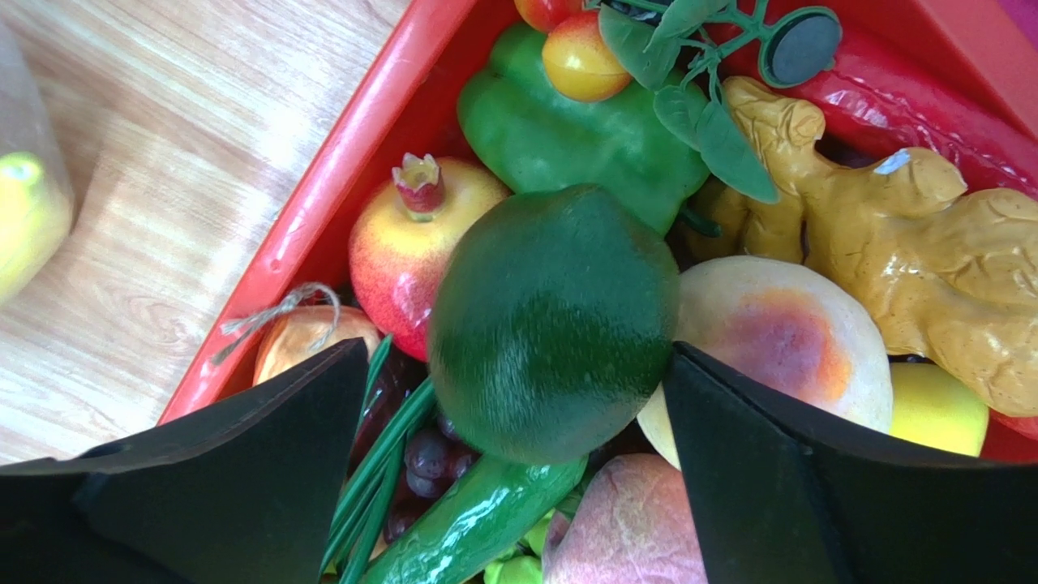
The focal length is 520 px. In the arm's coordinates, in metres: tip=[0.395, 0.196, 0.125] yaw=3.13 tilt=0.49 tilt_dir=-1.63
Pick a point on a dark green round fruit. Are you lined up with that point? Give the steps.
Dark green round fruit: at (555, 322)
Going straight down, the gripper lands at: (510, 350)
Gap right in the picture ~ 0.010 m
Gap up in the picture ~ 0.021 m
Picture right, in the arm's axes = (cos(yaw), sin(yaw)) = (cos(3.13), sin(3.13)) = (-1.000, 0.012)
Picture up, in the arm's axes = (-sin(yaw), cos(yaw)) = (-0.012, -1.000)
Move = gap right * picture right + gap up * picture up = 0.010 * (-1.000, 0.012) + 0.021 * (-0.012, -1.000) = (-0.010, -0.021) m
New position = tip + move = (0.395, 0.196) + (-0.010, -0.021) = (0.385, 0.175) m
Length of the move = sqrt((-0.010)**2 + (-0.021)**2) = 0.023 m
Lined up (within 0.02 m)? 0.023 >= 0.02, so no
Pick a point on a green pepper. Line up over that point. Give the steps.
Green pepper: at (560, 135)
Going straight down, the gripper lands at: (510, 350)
Gap right in the picture ~ 0.017 m
Gap up in the picture ~ 0.055 m
Picture right, in the arm's axes = (cos(yaw), sin(yaw)) = (cos(3.13), sin(3.13)) = (-1.000, 0.012)
Picture up, in the arm's axes = (-sin(yaw), cos(yaw)) = (-0.012, -1.000)
Move = gap right * picture right + gap up * picture up = 0.017 * (-1.000, 0.012) + 0.055 * (-0.012, -1.000) = (-0.018, -0.055) m
New position = tip + move = (0.395, 0.196) + (-0.018, -0.055) = (0.377, 0.141) m
Length of the move = sqrt((-0.018)**2 + (-0.055)**2) = 0.058 m
Lined up before the move (within 0.02 m)? 0.058 >= 0.02, so no
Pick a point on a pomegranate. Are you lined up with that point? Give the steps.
Pomegranate: at (402, 244)
Going straight down, the gripper lands at: (510, 350)
Gap right in the picture ~ -0.035 m
Gap up in the picture ~ 0.022 m
Picture right, in the arm's axes = (cos(yaw), sin(yaw)) = (cos(3.13), sin(3.13)) = (-1.000, 0.012)
Picture up, in the arm's axes = (-sin(yaw), cos(yaw)) = (-0.012, -1.000)
Move = gap right * picture right + gap up * picture up = -0.035 * (-1.000, 0.012) + 0.022 * (-0.012, -1.000) = (0.035, -0.022) m
New position = tip + move = (0.395, 0.196) + (0.035, -0.022) = (0.430, 0.174) m
Length of the move = sqrt(0.035**2 + (-0.022)**2) = 0.041 m
Lined up (within 0.02 m)? 0.041 >= 0.02, so no
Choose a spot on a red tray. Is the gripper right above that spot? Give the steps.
Red tray: at (353, 159)
Going straight down, the gripper lands at: (510, 350)
Gap right in the picture ~ -0.046 m
Gap up in the picture ~ 0.050 m
Picture right, in the arm's axes = (cos(yaw), sin(yaw)) = (cos(3.13), sin(3.13)) = (-1.000, 0.012)
Picture up, in the arm's axes = (-sin(yaw), cos(yaw)) = (-0.012, -1.000)
Move = gap right * picture right + gap up * picture up = -0.046 * (-1.000, 0.012) + 0.050 * (-0.012, -1.000) = (0.045, -0.051) m
New position = tip + move = (0.395, 0.196) + (0.045, -0.051) = (0.440, 0.145) m
Length of the move = sqrt(0.045**2 + (-0.051)**2) = 0.068 m
Lined up (within 0.02 m)? 0.068 >= 0.02, so no
